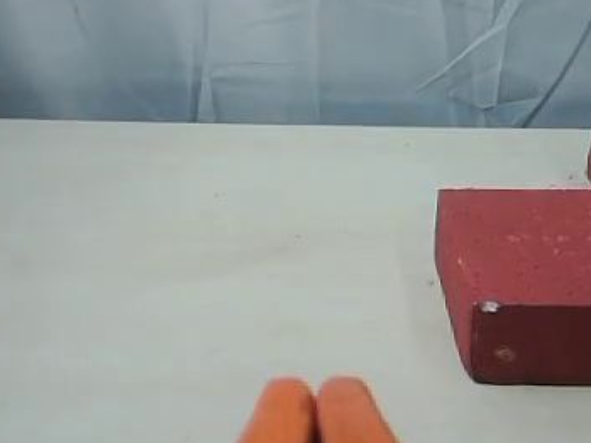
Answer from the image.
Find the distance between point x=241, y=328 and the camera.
about 17.8 in
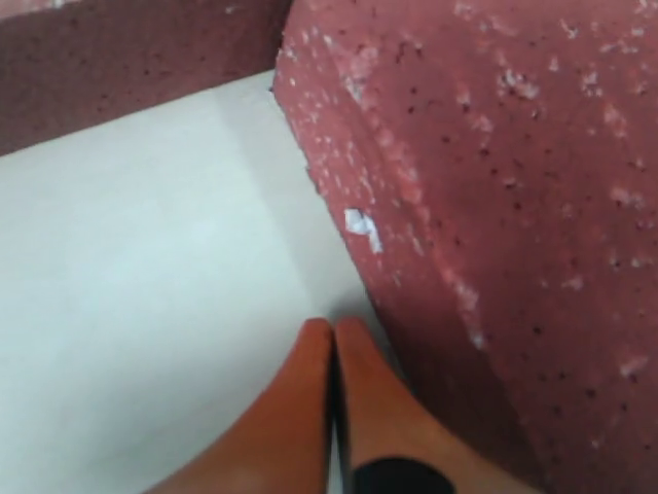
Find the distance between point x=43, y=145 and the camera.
about 5.0 in
